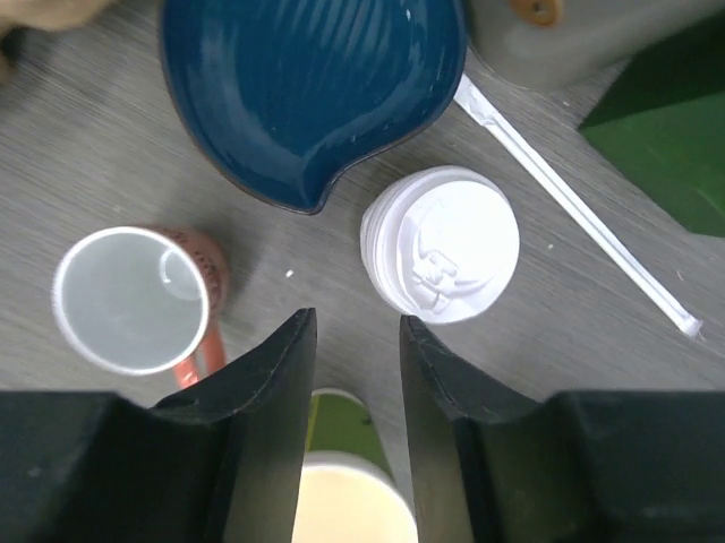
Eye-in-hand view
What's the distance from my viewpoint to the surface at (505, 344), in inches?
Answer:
12.0
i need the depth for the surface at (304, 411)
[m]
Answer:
0.116
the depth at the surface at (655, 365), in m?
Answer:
0.314
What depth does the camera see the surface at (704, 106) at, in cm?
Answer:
18.3
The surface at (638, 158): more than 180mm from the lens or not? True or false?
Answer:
true
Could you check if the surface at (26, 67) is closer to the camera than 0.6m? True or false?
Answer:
true
